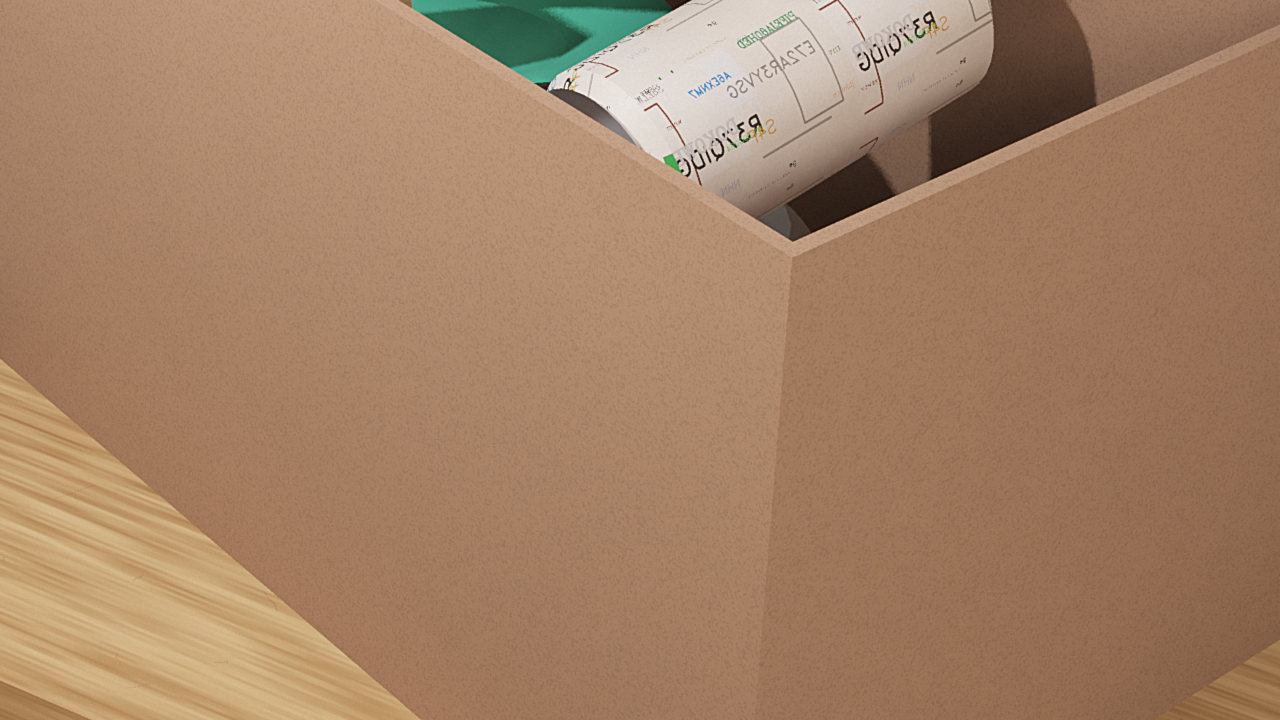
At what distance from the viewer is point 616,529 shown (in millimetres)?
699

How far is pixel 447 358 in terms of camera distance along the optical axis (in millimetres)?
732

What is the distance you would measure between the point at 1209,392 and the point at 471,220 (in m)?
0.204

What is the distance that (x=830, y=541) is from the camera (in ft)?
2.194

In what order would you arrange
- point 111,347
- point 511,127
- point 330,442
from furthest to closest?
point 111,347, point 330,442, point 511,127

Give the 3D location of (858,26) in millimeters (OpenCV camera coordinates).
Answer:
(63, -95, 823)

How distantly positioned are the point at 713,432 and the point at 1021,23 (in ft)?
0.956

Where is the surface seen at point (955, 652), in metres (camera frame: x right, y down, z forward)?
(0.080, 0.074, 0.731)

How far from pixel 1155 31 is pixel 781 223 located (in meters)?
0.128

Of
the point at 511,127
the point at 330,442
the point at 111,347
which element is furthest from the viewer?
the point at 111,347

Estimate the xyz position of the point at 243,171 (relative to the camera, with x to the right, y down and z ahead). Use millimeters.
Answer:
(-107, -51, 779)

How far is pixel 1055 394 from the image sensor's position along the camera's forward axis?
706 mm

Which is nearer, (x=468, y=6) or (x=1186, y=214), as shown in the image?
(x=1186, y=214)

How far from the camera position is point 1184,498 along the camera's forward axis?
0.776 meters

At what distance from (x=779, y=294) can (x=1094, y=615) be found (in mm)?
198

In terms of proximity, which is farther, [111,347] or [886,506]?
[111,347]

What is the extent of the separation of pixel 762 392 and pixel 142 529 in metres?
0.307

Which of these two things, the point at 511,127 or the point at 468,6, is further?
the point at 468,6

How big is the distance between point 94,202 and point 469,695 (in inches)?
7.63

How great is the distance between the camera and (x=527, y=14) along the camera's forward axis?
36.24 inches

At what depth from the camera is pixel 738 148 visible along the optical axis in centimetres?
80.0

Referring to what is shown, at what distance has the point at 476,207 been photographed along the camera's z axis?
2.284ft

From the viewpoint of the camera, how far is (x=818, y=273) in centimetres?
61.8
